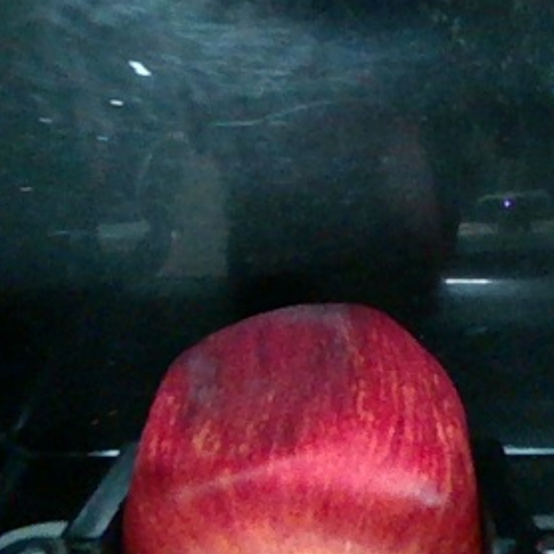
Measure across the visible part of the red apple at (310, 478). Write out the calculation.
Actual span ≈ 5.9 cm
Edge pixels: (132, 478), (477, 478)
Apparent span = 477 - 132 = 345 px
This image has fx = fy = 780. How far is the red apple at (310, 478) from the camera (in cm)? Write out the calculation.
Distance = focal length * actual span / apparent span = 780 * 5.9 / 345 = 13.3 cm
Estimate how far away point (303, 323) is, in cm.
15.1
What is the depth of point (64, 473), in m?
0.211
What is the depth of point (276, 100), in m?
0.169
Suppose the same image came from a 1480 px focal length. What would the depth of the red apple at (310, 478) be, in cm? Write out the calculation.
Distance = focal length * actual span / apparent span = 1480 * 5.9 / 345 = 25.3 cm
